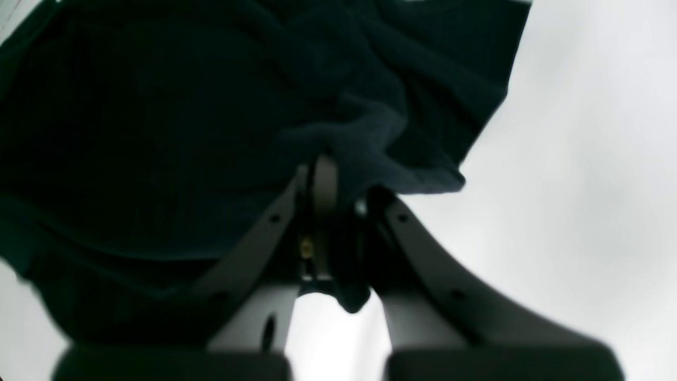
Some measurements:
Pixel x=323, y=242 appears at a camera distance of 3.9 in.
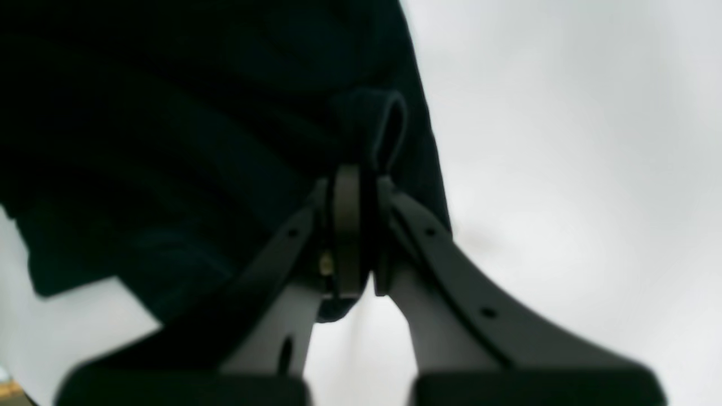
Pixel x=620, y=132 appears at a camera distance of 6.4 in.
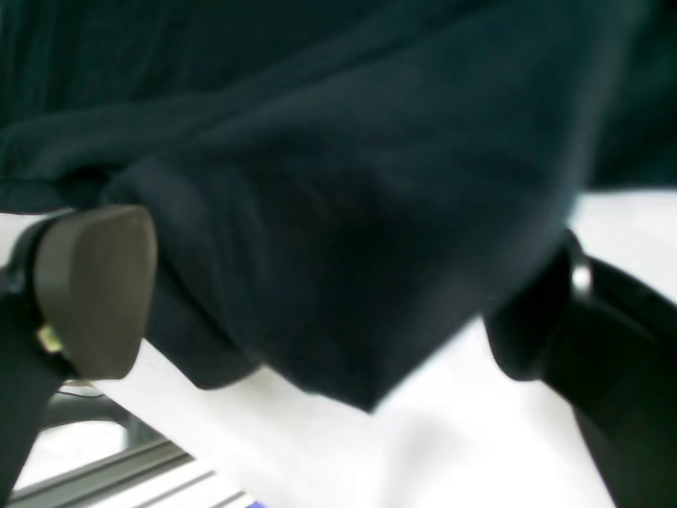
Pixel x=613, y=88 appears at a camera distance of 4.5 in.
